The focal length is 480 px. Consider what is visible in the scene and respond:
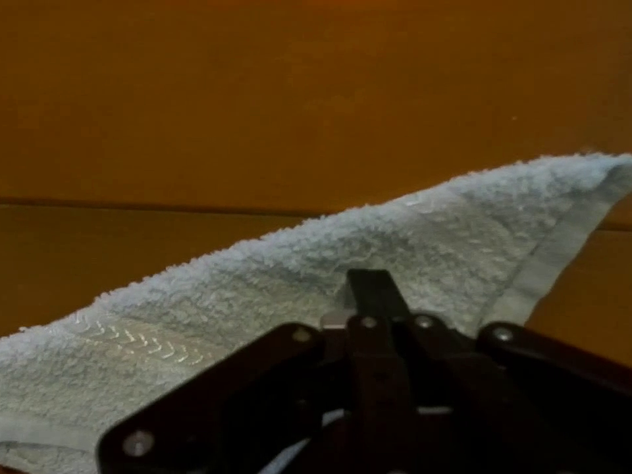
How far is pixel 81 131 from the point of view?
172 mm

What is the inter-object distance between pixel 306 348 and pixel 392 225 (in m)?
0.068

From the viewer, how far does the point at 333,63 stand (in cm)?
16.9

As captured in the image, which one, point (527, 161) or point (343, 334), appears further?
point (527, 161)

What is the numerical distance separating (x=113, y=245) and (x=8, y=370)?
57 millimetres

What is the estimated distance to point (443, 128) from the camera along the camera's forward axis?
17.8 cm

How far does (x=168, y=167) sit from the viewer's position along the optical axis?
177mm

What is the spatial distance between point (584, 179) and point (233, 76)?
0.124 meters

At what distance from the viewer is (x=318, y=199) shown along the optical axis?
0.601 feet

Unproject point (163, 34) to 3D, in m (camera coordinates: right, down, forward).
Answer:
(-0.052, -0.070, 0.164)

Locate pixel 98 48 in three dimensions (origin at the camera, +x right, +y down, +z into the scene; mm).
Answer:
(-76, -66, 164)

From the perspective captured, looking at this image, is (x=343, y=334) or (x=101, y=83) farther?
(x=101, y=83)

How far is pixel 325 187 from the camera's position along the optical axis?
0.182 m

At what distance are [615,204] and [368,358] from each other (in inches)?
5.31

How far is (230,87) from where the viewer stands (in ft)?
0.557

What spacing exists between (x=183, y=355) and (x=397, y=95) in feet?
0.397

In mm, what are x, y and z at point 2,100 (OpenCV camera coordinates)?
(-113, -50, 168)

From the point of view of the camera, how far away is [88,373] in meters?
0.168

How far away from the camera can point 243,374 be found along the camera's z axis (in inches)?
4.08

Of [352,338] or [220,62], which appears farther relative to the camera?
[220,62]

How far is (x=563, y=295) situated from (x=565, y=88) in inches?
3.11
